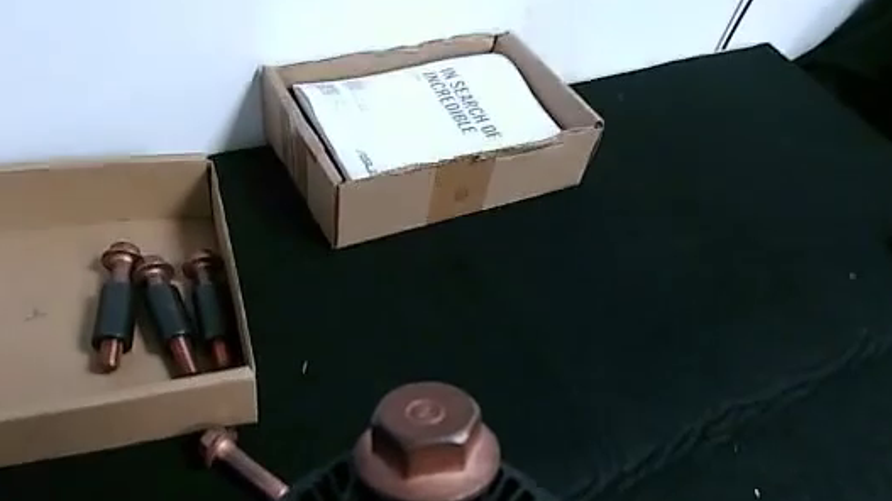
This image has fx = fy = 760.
Input: Guess the length of the cardboard box at <420, 195>. Report lengths in m. Just the number.
Output: 0.197
